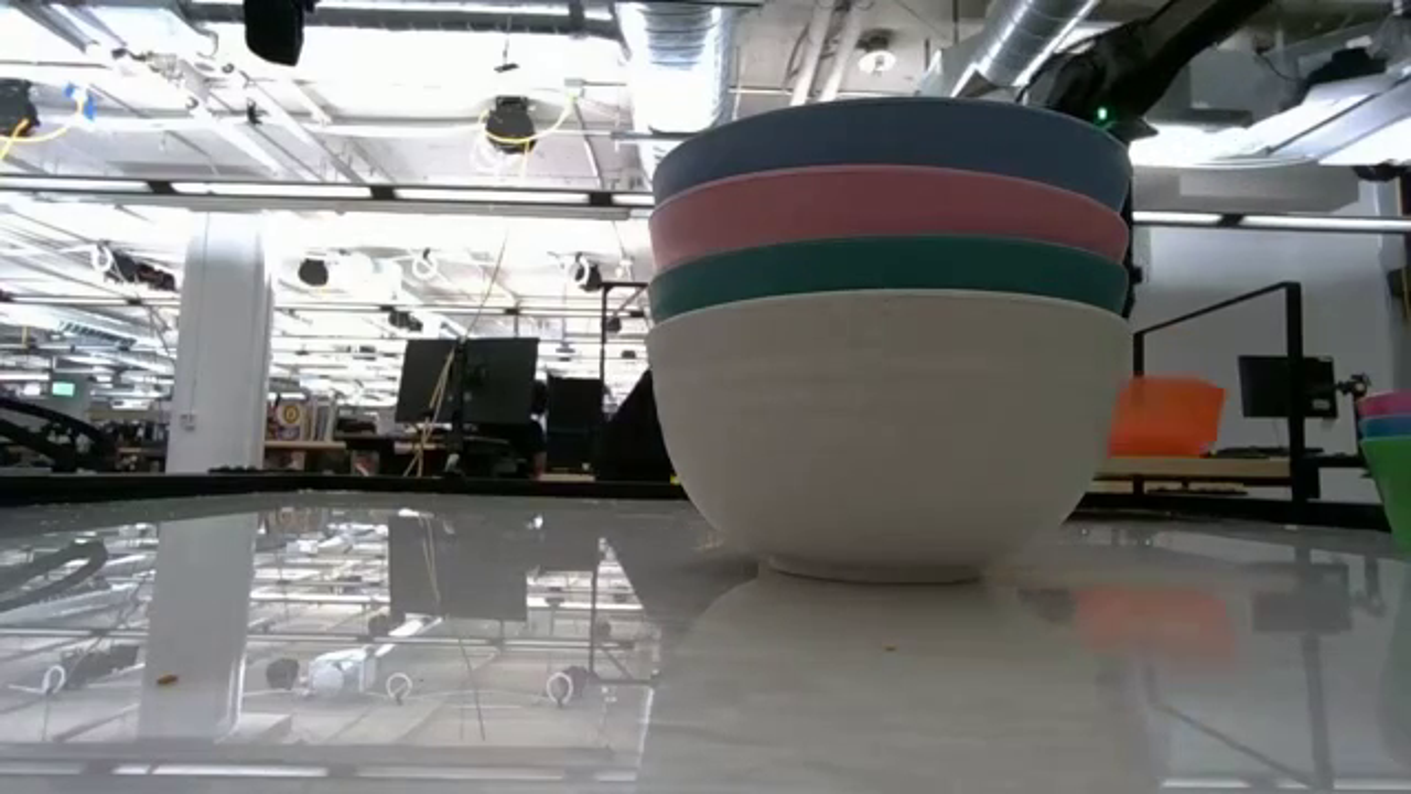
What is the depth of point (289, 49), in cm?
42.9
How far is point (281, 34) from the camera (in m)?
0.42
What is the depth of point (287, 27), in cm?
42.2
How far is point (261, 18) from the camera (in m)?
0.41
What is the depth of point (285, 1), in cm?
41.3
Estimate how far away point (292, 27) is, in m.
0.42
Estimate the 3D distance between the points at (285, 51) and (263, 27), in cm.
1.6
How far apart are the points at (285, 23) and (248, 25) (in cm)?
2.2
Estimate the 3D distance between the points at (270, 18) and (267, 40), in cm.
1.3
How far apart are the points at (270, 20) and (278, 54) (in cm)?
1.8
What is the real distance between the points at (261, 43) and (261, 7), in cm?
2.0
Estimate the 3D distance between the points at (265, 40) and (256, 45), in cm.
0.8
